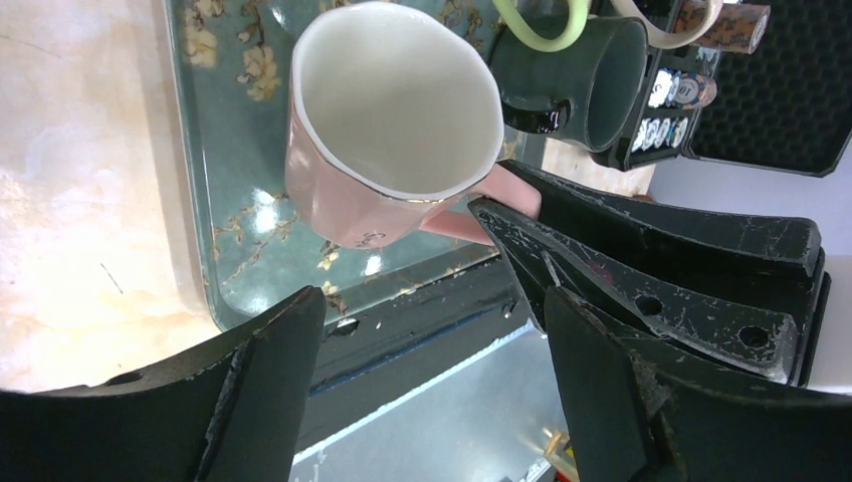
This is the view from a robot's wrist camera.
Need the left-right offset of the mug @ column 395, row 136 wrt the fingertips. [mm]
Left by 20 mm.
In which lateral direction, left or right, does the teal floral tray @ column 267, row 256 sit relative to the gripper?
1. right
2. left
2
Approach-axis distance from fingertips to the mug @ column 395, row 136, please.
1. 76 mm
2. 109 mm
2
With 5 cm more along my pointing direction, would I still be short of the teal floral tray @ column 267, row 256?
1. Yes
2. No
1
